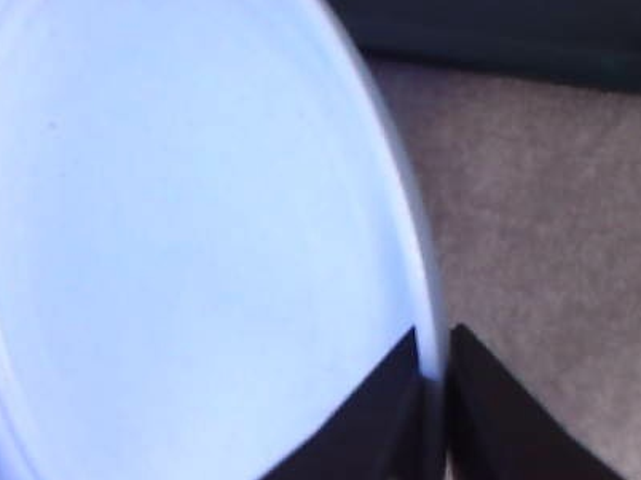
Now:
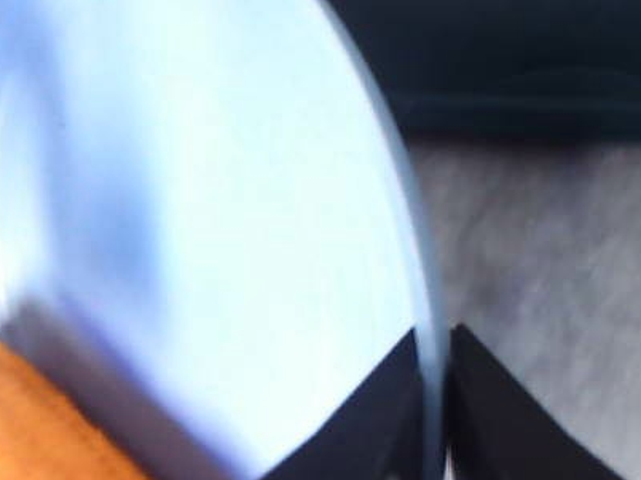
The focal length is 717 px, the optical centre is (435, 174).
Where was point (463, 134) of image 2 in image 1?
[373, 52]
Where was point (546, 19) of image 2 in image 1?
out of view
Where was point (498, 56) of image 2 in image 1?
out of view
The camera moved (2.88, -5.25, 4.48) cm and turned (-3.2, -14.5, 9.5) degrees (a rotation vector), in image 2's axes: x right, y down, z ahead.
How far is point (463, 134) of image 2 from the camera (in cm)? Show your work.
Same point in image 1: (373, 52)
Lens distortion: small
Corrected for the turn = (373, 52) rotated by (3.2, 14.5, -9.5) degrees = (532, 6)
Parallax in y = 6 - 134 = -128 px
Pixels from centre = 6 - 174 = -168 px
Depth = (focal length * move down - pixels from centre * move ahead) / parallax = (717 * (-5.25) - (-168) * 4.48) / (-128) = (-3764.25 - (-752.64)) / (-128) = -3011.61 / (-128) = 23.5 cm
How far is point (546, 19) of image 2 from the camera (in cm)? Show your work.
Same point in image 1: out of view, so can't triangulate
Estimated depth ≈ 22.0 cm
